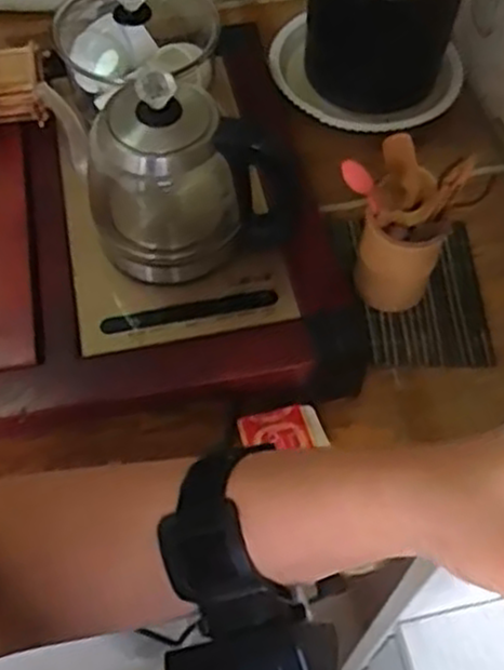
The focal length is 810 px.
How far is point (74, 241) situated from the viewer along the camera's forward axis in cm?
74.6

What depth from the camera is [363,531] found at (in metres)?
0.315

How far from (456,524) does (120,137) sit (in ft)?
1.566

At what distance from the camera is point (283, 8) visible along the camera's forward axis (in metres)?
1.055

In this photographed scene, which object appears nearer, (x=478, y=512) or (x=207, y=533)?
(x=478, y=512)

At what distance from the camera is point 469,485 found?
0.290 m

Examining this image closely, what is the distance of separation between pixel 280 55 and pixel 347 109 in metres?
0.107

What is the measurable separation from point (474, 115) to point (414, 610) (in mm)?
594

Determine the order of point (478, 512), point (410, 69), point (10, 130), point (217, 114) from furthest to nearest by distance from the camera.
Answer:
point (410, 69)
point (10, 130)
point (217, 114)
point (478, 512)

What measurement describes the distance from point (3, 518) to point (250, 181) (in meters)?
0.415

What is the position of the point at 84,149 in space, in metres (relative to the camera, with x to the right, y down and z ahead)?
(-0.150, -0.167, 0.714)

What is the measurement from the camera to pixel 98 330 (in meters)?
0.726

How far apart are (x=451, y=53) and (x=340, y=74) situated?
13.8 cm

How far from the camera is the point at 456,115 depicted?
0.959 m

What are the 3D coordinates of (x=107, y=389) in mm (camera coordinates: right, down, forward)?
(-124, 46, 700)

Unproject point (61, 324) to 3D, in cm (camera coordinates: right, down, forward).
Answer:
(-17.0, -1.0, 72.1)

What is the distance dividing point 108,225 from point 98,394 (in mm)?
160

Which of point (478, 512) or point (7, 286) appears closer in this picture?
point (478, 512)

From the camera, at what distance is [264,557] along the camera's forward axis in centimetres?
33.4

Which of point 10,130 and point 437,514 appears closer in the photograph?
point 437,514

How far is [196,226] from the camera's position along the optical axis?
72.2 centimetres

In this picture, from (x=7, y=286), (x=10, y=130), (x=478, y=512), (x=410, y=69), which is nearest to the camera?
(x=478, y=512)

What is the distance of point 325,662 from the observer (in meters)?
0.338
